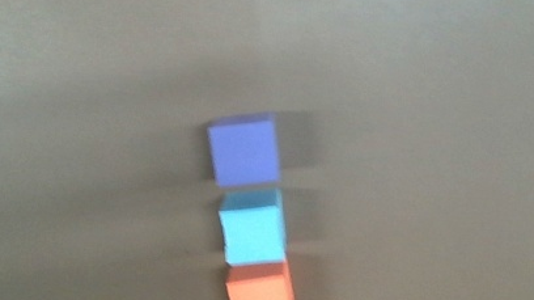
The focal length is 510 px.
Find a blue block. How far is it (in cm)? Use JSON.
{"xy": [249, 214], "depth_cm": 51.8}
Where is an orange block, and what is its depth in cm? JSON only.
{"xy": [261, 292], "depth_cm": 54.2}
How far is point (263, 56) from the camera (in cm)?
52.9
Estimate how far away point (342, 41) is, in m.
0.52
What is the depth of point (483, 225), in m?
0.58
